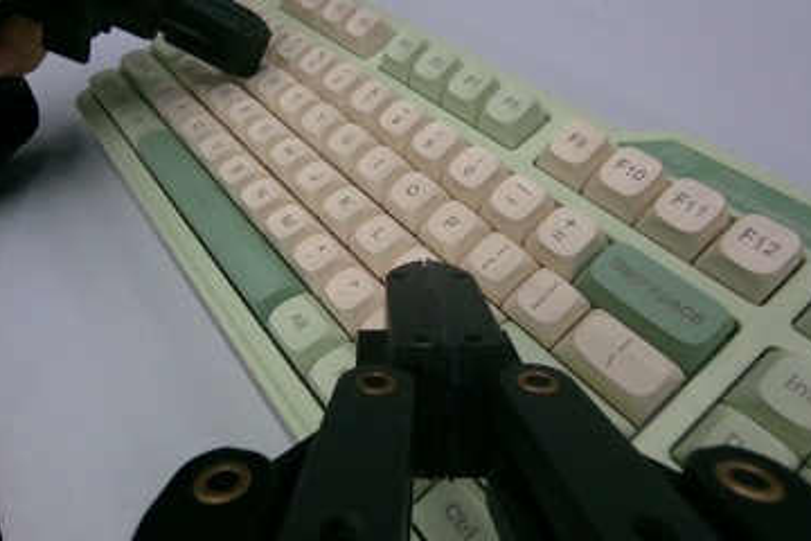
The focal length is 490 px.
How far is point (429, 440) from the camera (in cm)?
7.5
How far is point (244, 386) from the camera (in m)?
0.17
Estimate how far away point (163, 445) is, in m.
0.17
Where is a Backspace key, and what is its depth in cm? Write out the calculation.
Location: (658, 303)
Opposite edges: (635, 330), (676, 276)
Apparent size = sqrt((676 - 635)^2 + (330 - 276)^2) = 68 px
Real size: about 1.8 cm
Depth = focal length * real size / apparent size = 490 * 1.8 / 68 = 13.0 cm
